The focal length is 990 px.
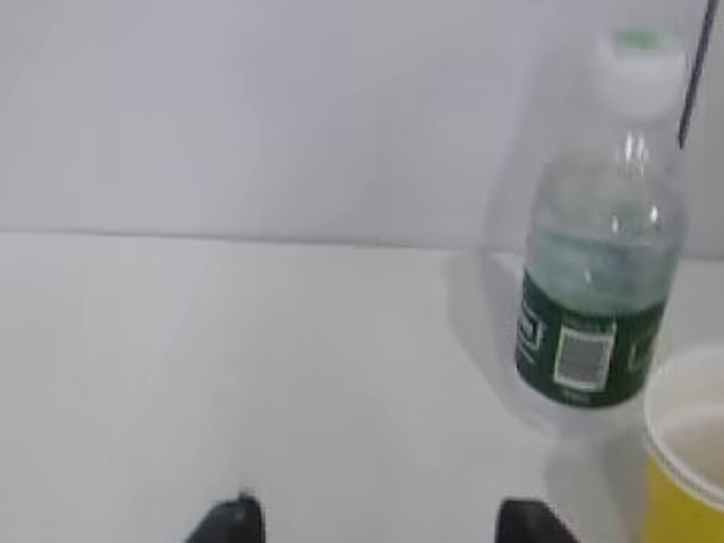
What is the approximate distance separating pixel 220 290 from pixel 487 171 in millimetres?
148

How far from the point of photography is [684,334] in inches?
18.78

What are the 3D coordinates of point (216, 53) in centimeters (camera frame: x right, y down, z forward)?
(-6.9, -10.3, 47.1)

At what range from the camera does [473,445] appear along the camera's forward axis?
423 millimetres

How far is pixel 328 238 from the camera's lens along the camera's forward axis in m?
0.53

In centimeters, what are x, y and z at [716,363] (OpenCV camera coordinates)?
(12.6, 3.3, 35.4)

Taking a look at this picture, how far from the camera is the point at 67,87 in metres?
0.49

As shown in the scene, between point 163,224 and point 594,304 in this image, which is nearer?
point 594,304

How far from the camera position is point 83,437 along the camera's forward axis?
427mm

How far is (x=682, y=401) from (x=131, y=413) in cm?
23.4

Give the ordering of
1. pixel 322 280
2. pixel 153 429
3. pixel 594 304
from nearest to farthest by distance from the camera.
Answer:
pixel 594 304 < pixel 153 429 < pixel 322 280

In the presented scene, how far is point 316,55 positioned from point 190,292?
0.13 meters

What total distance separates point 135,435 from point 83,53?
184 mm

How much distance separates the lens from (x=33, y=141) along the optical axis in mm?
506

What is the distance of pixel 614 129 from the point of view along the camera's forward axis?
35.0 cm

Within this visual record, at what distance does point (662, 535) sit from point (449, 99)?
0.23 metres

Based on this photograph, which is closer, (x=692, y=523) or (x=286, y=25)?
(x=692, y=523)

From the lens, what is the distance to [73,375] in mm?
456

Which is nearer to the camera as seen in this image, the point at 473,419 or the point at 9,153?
the point at 473,419

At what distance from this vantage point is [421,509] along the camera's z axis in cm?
39.7

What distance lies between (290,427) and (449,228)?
0.498 ft

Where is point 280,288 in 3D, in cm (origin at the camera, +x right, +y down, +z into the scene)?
(-4.2, 0.9, 50.3)

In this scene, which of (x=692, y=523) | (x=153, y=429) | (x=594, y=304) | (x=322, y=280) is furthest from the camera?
(x=322, y=280)
